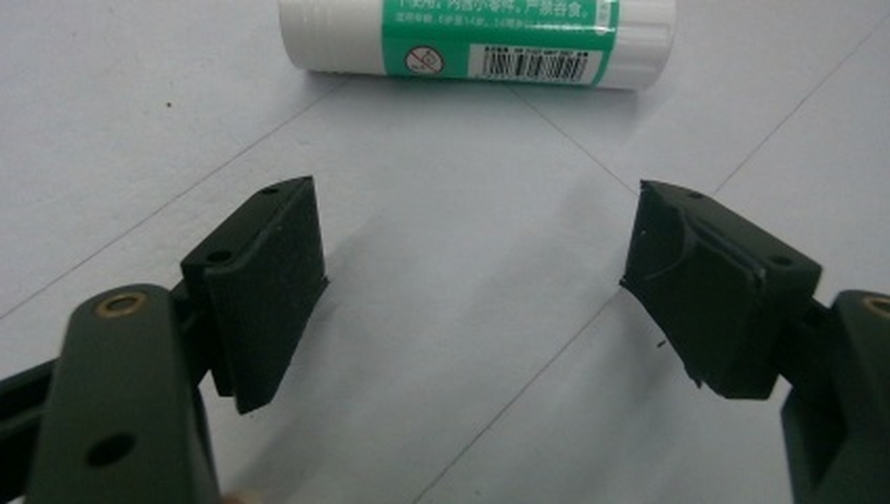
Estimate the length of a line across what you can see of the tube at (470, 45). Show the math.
Real span ≈ 9.6 cm
Opposite edges: (286, 45), (670, 45)
Span in the image = 670 − 286 = 384 px
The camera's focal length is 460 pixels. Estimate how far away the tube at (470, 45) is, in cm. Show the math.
Distance from the camera = focal length × real span ÷ span in the image = 460 × 9.6 ÷ 384 = 11.5 cm
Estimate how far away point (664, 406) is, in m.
0.101
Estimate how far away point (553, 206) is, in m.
0.118
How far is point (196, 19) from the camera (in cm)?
14.0
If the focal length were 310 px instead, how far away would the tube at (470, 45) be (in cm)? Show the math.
Distance from the camera = focal length × real span ÷ span in the image = 310 × 9.6 ÷ 384 = 7.8 cm
